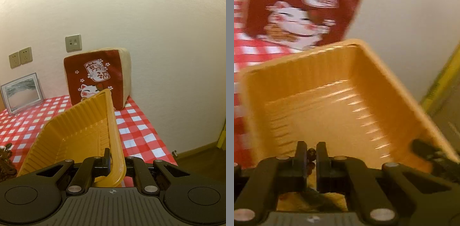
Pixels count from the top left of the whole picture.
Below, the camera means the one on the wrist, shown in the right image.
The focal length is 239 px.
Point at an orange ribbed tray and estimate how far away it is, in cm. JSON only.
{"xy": [335, 91], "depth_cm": 40.5}
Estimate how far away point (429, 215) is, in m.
0.055
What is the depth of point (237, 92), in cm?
38.5
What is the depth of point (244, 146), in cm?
31.5
